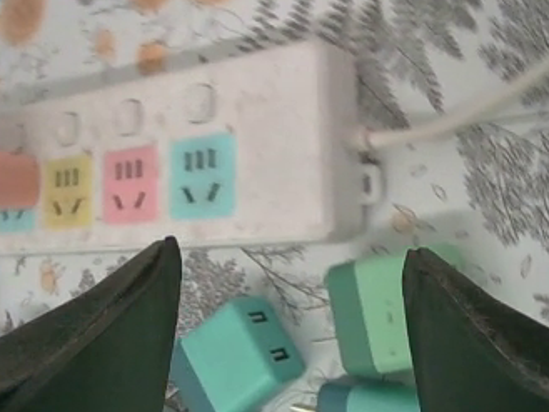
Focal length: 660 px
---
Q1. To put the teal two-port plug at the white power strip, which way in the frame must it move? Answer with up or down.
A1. Up.

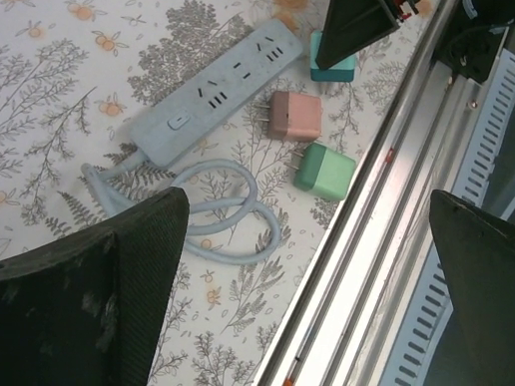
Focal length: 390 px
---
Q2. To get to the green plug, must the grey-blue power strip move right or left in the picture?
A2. Right.

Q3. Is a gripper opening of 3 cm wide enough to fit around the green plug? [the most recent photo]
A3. No.

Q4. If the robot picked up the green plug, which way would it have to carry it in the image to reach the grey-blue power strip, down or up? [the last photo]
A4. Up.

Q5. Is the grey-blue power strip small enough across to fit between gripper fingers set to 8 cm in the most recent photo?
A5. Yes.

